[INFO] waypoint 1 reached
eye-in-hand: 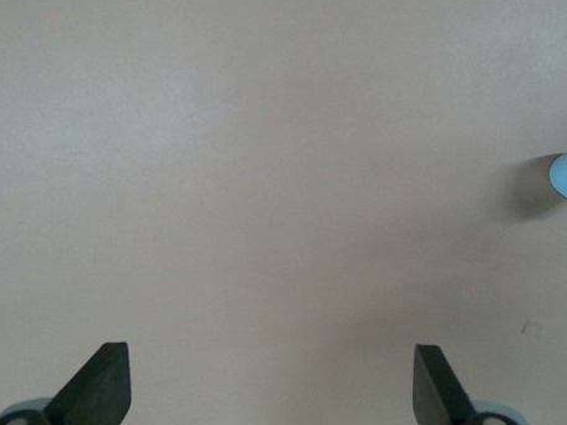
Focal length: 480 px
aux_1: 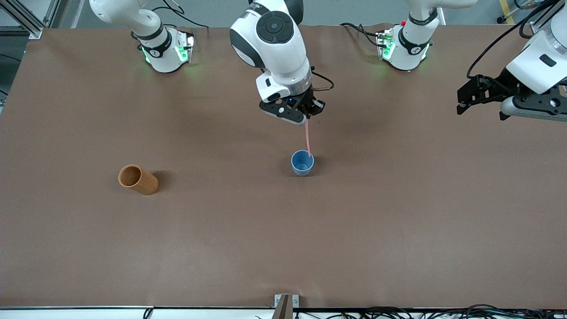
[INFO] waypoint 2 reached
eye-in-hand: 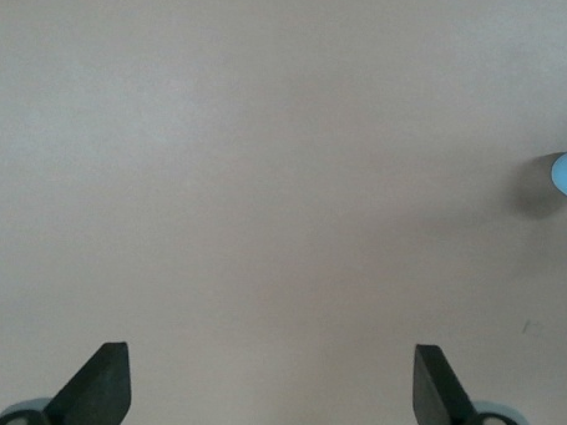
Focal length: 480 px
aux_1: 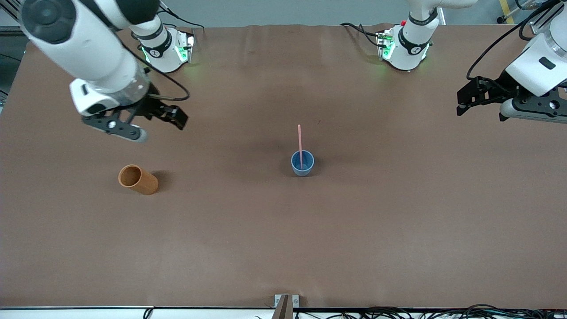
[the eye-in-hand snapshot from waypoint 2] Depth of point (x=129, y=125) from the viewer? 24.1 inches
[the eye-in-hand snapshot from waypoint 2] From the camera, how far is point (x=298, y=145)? 24.1 inches
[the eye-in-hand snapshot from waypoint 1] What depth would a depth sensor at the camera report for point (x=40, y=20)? 23.5 inches
